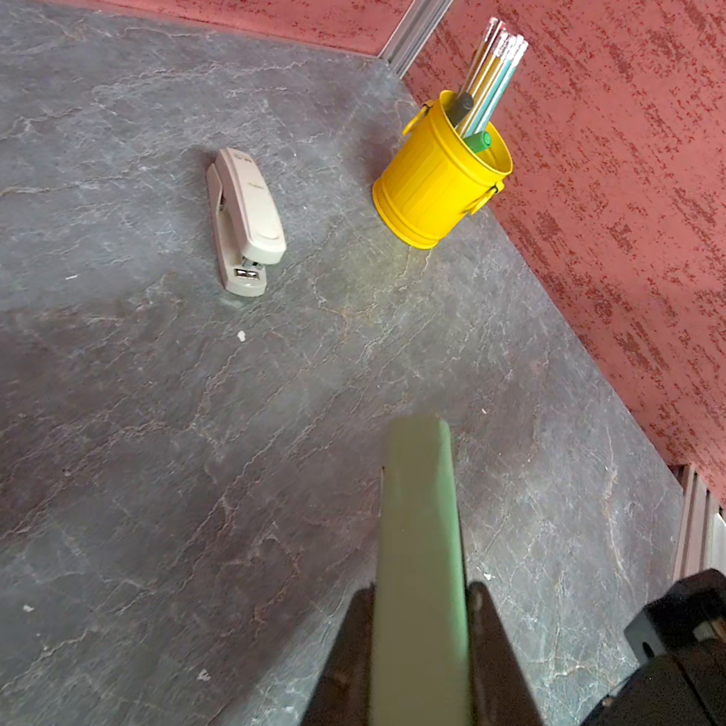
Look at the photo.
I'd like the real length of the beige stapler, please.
Roughly 10.5 centimetres.
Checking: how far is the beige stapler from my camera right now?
Roughly 31.2 centimetres from the viewpoint.
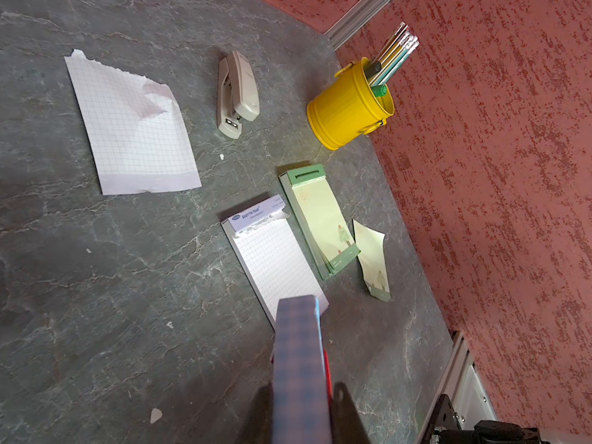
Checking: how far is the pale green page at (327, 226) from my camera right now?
Roughly 44.4 centimetres from the viewpoint.
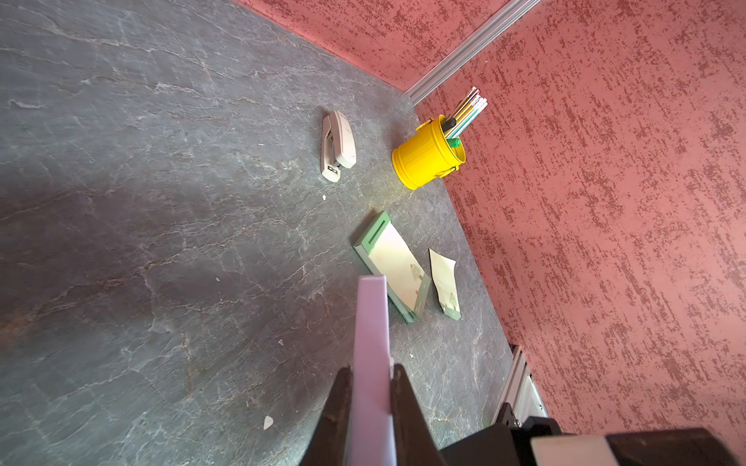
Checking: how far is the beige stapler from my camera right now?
Roughly 36.2 centimetres from the viewpoint.
